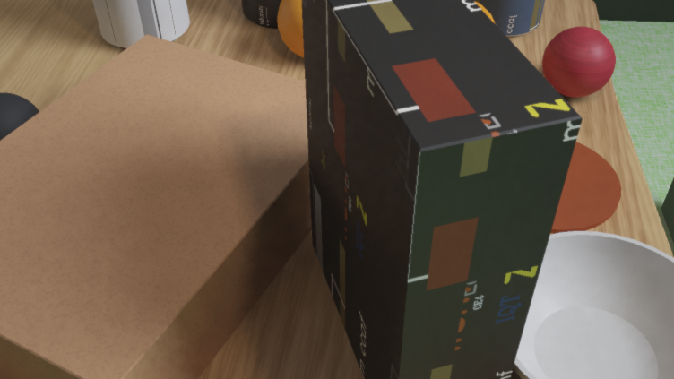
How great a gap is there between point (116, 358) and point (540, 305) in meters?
0.243

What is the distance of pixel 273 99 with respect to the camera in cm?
49.2

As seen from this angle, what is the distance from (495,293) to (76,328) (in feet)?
0.665

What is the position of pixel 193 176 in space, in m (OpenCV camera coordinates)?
(-0.087, -0.008, 0.434)

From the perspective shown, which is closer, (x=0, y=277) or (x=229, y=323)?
(x=0, y=277)

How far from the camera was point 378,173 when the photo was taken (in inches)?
11.24

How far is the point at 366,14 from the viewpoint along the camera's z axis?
29.7 cm

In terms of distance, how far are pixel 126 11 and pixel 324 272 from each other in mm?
319

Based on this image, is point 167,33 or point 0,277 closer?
point 0,277

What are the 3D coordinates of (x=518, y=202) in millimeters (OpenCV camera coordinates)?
(67, 5, 265)

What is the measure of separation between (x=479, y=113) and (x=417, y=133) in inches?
0.98

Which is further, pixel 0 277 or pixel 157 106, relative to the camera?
pixel 157 106

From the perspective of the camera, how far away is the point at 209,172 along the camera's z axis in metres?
0.437

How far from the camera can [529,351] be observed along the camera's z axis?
0.407m

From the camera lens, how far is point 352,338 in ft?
1.341

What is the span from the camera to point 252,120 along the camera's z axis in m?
0.475

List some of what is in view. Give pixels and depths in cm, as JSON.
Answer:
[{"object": "ball", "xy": [579, 61], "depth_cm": 55.9}, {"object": "bowl", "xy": [623, 330], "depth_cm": 42.1}]

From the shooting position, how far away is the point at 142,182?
1.415 feet
